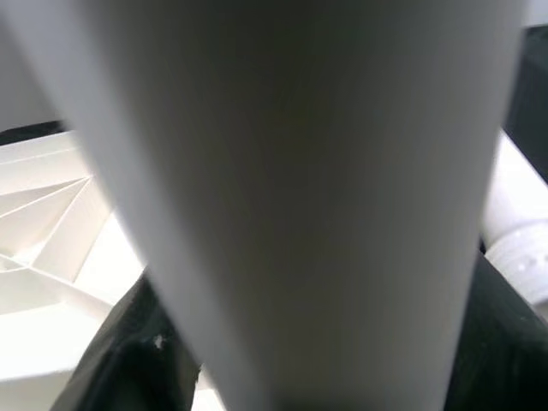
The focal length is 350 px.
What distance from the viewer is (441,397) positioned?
0.228ft

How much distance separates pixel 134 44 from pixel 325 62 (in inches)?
1.07

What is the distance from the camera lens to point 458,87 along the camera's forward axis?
0.170ft

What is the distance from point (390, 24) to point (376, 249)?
0.105 ft

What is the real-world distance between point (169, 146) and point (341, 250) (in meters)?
0.031

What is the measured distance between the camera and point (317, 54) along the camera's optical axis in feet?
0.144

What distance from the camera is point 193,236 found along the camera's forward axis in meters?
0.061

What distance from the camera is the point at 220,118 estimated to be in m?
0.049

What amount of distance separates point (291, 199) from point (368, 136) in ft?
0.046

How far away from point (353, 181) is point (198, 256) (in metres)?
0.031

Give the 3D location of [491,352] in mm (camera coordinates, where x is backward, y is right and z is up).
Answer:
(-61, 39, -27)

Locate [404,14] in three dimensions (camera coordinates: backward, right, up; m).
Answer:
(-0.044, 0.017, 0.024)

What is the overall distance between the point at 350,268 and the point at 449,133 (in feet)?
0.086

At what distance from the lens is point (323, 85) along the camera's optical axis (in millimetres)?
45

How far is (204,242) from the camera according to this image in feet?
0.198

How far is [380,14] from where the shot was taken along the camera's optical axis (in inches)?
1.68

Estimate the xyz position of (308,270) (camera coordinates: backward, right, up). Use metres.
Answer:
(-0.056, 0.006, -0.011)

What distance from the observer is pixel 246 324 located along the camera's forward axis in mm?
64
